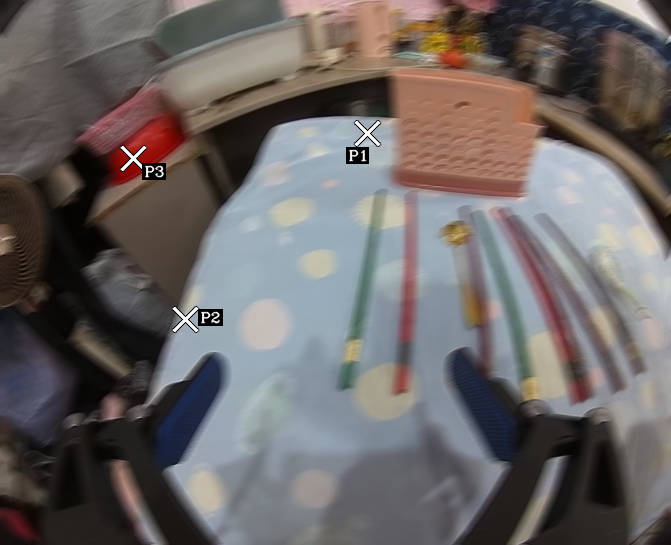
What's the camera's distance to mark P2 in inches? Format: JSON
{"estimate_in": 9.7}
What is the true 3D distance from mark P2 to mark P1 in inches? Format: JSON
{"estimate_in": 15.8}
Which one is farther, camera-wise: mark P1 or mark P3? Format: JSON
{"estimate": "mark P3"}
